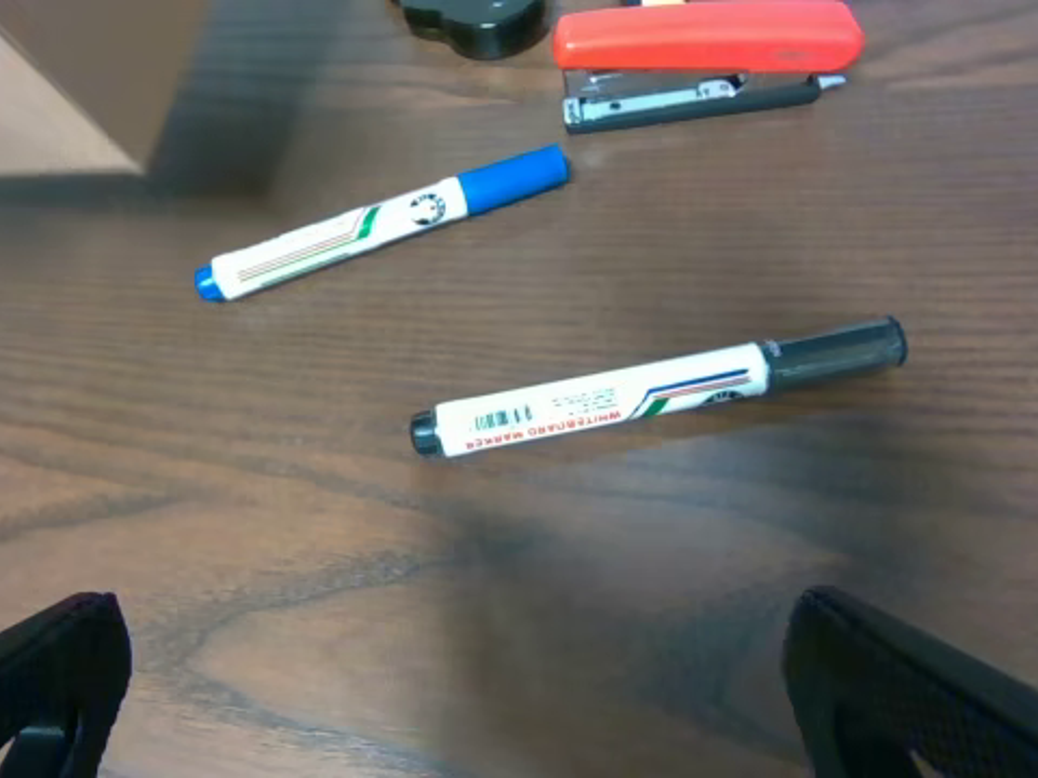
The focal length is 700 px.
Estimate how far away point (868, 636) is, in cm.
7.8
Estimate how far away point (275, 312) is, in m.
0.253
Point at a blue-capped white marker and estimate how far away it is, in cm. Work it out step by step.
Position in the image: (489, 186)
Edge pixels: (197, 288), (567, 162)
Size in pixels = sqrt((567 - 197)^2 + (288 - 162)^2) = 391 px
Actual size ≈ 13.9 cm
Distance = focal length * actual size / size in pixels = 700 * 13.9 / 391 = 24.9 cm
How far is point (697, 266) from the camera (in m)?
0.230
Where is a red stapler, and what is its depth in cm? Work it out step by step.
Position in the image: (686, 61)
Edge pixels: (565, 75), (864, 37)
Size in pixels = sqrt((864 - 565)^2 + (75 - 37)^2) = 301 px
Actual size ≈ 9.9 cm
Distance = focal length * actual size / size in pixels = 700 * 9.9 / 301 = 23.0 cm
